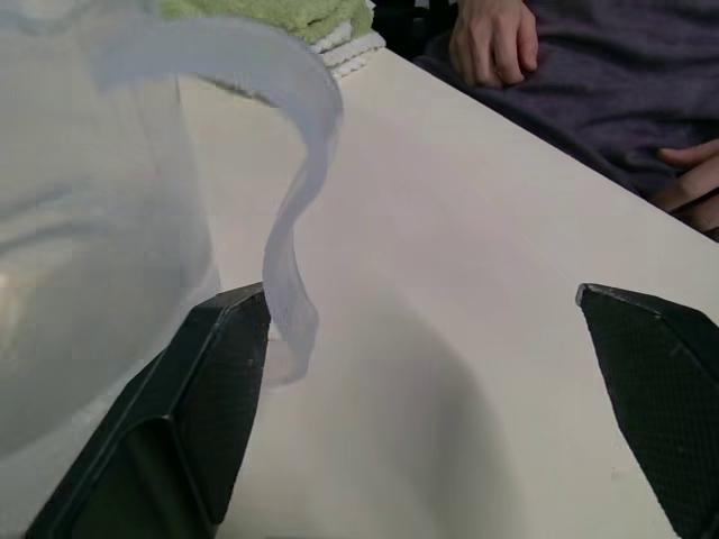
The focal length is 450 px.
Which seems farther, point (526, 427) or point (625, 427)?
point (526, 427)

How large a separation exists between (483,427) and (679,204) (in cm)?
33.9

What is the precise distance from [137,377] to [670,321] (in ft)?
0.27

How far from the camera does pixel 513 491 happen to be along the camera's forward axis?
11.5 cm

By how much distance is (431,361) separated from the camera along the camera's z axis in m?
0.14

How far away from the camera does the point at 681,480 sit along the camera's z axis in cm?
6.7

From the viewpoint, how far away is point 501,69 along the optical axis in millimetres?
499

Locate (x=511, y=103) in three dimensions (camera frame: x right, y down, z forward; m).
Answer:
(0.178, -0.189, 0.502)

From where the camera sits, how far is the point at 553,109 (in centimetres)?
49.3

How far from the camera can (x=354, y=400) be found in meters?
0.12

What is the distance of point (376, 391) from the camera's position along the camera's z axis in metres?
0.13

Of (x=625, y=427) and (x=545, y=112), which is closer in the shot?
(x=625, y=427)

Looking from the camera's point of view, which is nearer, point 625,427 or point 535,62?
point 625,427

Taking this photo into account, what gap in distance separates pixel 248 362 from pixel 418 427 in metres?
0.06

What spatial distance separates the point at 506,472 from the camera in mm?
118

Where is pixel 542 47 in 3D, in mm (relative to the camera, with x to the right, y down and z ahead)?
(208, -247, 487)

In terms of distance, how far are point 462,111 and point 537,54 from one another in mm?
313

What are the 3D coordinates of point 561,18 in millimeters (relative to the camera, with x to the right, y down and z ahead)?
(218, -267, 465)

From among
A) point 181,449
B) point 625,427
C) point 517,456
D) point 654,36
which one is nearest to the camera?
point 181,449

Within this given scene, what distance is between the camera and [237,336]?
2.99 inches

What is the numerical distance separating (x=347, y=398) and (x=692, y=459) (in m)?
0.08

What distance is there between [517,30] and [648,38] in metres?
0.13

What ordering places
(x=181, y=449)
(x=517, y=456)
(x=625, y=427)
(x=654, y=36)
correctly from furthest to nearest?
(x=654, y=36) > (x=517, y=456) > (x=625, y=427) > (x=181, y=449)
